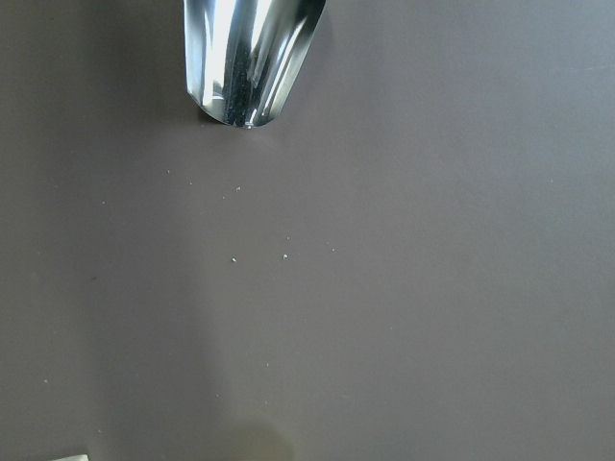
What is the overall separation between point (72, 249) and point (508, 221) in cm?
34.1

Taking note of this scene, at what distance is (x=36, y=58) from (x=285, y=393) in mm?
316

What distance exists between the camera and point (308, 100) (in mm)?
340

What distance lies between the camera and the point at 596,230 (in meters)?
0.36

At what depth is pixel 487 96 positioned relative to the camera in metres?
0.35

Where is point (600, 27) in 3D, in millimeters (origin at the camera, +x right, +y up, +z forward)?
(232, 161, 351)

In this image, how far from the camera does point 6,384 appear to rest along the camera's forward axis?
340mm

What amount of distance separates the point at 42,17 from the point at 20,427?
1.021 feet

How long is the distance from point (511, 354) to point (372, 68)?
258mm

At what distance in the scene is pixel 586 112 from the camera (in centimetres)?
35.6

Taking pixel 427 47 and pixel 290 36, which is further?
pixel 427 47

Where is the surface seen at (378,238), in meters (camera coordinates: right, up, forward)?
(0.055, -0.008, 0.352)

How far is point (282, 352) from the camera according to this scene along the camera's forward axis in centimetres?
35.3

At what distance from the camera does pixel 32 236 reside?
1.093 ft

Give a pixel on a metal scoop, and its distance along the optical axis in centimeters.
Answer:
(251,57), 31.3 centimeters

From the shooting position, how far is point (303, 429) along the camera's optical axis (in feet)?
1.18

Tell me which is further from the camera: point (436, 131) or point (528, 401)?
point (528, 401)

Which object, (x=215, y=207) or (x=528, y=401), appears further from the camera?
(x=528, y=401)
